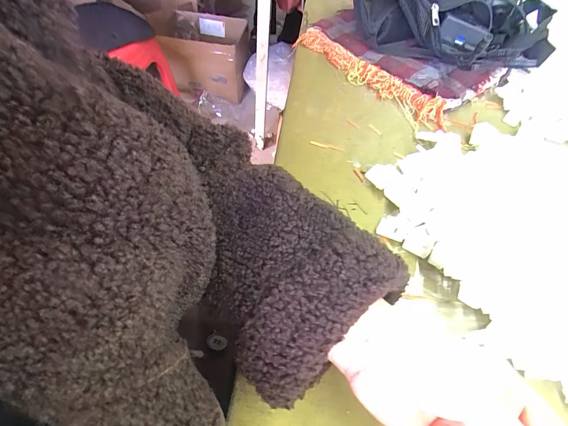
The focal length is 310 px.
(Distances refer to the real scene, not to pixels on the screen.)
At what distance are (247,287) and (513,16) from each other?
2.023ft

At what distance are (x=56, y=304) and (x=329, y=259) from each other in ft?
0.45

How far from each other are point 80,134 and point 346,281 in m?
0.15

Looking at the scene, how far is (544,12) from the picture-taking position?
0.50 m

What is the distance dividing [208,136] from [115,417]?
19.3 centimetres

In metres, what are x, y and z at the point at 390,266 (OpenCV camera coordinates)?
(0.067, 0.034, 0.199)

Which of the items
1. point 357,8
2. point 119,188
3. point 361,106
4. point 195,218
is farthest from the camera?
point 357,8

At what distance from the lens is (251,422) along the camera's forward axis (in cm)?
23.0

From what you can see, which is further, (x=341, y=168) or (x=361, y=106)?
(x=361, y=106)

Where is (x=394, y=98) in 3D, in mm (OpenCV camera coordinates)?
(165, -170, 465)

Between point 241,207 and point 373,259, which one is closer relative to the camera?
point 373,259

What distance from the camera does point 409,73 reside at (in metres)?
0.47

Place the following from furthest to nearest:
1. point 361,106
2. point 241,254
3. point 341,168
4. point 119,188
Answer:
point 361,106 → point 341,168 → point 241,254 → point 119,188

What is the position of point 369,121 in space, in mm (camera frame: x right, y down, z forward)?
(117, -126, 432)

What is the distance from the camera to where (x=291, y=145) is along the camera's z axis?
0.40 metres

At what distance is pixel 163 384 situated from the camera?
0.17 meters

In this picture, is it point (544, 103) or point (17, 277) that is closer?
point (17, 277)

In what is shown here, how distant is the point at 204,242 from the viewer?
0.20 metres

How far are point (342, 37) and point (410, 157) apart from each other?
0.951 feet

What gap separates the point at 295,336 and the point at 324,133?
0.976 feet

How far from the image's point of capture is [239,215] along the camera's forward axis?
23.5 cm

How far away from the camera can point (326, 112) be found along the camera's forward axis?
441mm

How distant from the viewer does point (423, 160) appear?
0.36 meters
